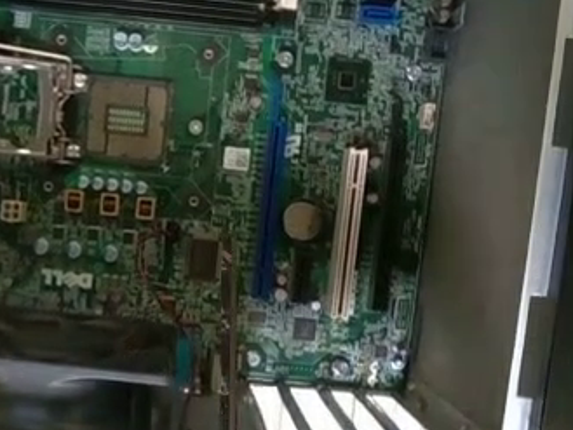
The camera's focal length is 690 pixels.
Identify the one closer to the camera: pixel (544, 263) or pixel (89, 288).
Answer: Pixel (544, 263)
Which of pixel (37, 159) and pixel (539, 13) is at the front, depth-wise?
Answer: Pixel (539, 13)
Find the distance between pixel (148, 169) and pixel (37, 159). Answer in m.
Answer: 0.057m
depth from camera for pixel (148, 169)
Answer in m.
Answer: 0.350m
